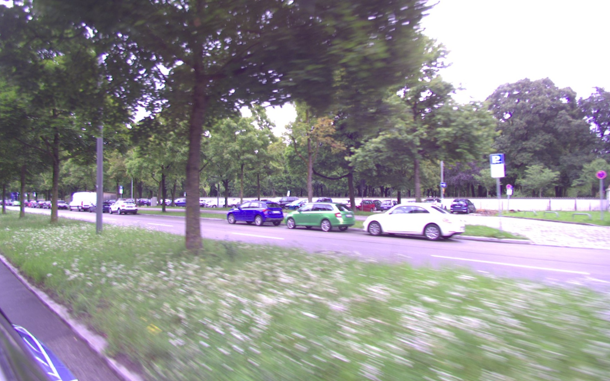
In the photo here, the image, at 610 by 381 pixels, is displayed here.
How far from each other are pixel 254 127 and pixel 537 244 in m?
20.1

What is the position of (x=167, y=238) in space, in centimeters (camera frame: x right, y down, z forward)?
(-457, 154, 1080)

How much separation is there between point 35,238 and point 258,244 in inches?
256

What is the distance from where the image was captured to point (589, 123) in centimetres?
4648

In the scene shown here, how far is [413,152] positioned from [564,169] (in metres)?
46.1

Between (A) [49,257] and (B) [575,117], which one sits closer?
(A) [49,257]

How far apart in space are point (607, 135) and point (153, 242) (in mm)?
61289

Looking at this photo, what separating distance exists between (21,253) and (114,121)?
3.70 m

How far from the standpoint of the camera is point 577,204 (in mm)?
36320

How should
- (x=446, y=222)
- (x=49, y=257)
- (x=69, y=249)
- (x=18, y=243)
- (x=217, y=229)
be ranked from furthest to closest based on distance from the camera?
(x=217, y=229) > (x=446, y=222) > (x=18, y=243) > (x=69, y=249) > (x=49, y=257)

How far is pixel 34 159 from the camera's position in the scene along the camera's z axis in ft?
62.4

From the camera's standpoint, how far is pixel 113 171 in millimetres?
39426

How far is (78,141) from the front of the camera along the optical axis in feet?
44.8

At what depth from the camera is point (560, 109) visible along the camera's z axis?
47.6 m

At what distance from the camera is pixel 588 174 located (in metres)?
45.1

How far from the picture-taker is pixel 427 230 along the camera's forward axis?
505 inches

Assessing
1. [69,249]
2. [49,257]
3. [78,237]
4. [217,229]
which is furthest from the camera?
[217,229]

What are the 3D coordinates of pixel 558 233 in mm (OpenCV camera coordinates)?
(11812, 1928, 15329)

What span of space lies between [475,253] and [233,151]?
714 inches

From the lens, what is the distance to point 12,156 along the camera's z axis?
15.3 m

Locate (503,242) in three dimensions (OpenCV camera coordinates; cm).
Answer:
(786, 201, 1296)

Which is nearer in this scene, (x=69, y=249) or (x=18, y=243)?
(x=69, y=249)

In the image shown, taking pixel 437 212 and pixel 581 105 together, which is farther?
pixel 581 105
